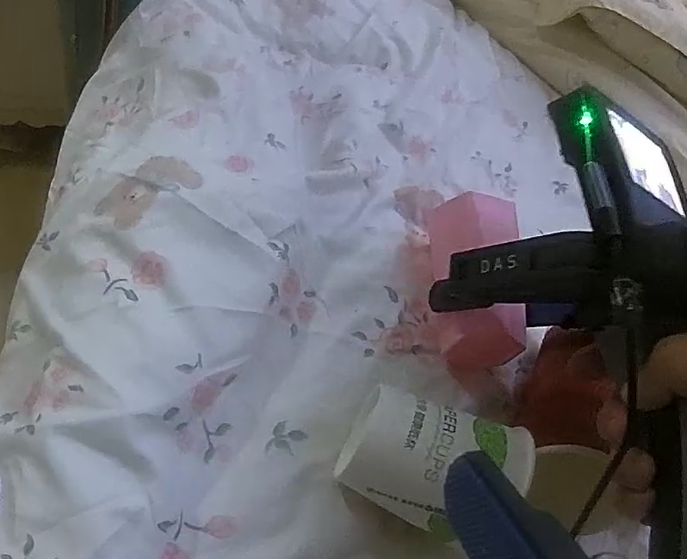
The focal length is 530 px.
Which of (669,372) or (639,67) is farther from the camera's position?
(639,67)

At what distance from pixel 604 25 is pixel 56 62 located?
0.77 meters

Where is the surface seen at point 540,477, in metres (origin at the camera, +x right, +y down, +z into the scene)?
(0.110, 0.102, 0.258)

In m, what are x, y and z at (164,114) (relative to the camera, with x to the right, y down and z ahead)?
(-0.120, -0.116, 0.340)

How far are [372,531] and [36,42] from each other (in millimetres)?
781

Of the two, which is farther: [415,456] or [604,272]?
[415,456]

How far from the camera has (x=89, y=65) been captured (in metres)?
0.45

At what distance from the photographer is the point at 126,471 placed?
203 mm

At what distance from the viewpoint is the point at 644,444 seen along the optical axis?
0.19 meters

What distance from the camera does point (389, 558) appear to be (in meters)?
0.24

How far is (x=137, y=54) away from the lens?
38.9cm

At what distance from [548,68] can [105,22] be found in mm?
499

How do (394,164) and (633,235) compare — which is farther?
(394,164)

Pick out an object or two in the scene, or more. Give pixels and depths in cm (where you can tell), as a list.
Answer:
- white paper cup (431,464): 22.5 cm
- cream quilt (646,8)
- sheet (216,232): 28.3 cm

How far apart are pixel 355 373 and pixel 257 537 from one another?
109mm

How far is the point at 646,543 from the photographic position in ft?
1.01

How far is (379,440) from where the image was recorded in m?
0.23

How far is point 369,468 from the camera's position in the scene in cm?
22.8
